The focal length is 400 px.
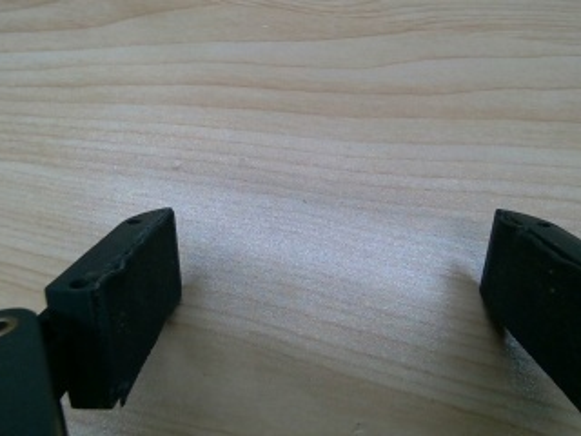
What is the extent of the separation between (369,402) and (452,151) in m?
0.08

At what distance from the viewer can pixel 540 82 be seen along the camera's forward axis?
0.440 feet

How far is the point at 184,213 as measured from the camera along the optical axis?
0.372 ft

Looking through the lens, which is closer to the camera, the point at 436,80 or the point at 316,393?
the point at 316,393

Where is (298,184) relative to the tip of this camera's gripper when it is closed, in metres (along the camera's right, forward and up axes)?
(-0.008, 0.005, 0.016)

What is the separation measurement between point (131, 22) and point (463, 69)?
125mm

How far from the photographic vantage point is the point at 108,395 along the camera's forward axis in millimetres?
64

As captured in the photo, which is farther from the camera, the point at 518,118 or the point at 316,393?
the point at 518,118

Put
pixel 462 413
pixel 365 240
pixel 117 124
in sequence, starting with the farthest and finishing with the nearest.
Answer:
pixel 117 124 > pixel 365 240 > pixel 462 413

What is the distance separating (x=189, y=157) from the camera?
4.81 inches

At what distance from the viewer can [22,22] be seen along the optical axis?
0.502 ft

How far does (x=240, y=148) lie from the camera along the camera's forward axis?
12.4cm

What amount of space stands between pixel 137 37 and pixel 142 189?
68mm

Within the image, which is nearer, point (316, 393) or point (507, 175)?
point (316, 393)

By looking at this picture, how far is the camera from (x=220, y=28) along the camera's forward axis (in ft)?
0.49

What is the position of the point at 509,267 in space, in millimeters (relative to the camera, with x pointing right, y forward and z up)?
(45, 80, -10)

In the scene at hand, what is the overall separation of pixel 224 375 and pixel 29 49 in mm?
138

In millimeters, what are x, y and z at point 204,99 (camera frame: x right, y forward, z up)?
(-29, 133, 40)

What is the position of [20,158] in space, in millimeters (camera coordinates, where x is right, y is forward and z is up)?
(-84, 123, 18)

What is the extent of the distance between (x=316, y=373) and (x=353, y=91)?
9.1 cm

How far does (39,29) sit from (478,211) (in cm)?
17.0

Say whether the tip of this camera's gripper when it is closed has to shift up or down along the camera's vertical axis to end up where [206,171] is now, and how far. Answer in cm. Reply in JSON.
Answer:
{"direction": "up", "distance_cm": 2.0}

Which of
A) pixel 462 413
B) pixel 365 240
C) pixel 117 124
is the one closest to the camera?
pixel 462 413

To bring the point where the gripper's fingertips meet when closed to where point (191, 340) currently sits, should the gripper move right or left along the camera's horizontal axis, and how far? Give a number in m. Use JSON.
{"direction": "left", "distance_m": 0.035}

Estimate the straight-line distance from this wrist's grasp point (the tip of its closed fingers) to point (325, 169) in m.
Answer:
0.02

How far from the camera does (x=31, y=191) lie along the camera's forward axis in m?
0.12

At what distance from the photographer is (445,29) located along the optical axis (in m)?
0.15
